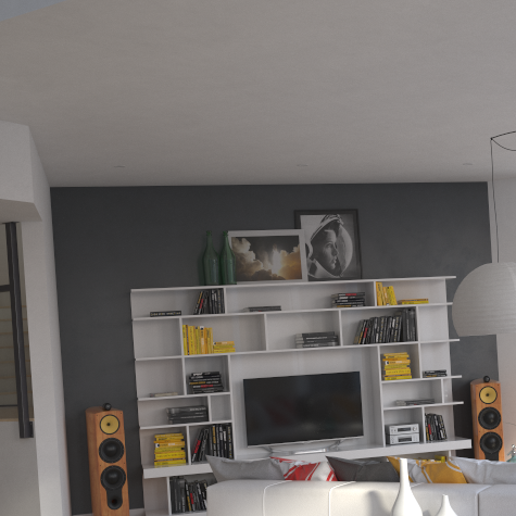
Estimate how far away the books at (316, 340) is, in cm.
897.6
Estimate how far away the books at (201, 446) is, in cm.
866.7
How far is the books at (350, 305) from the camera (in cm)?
904.5
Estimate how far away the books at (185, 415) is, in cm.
865.2
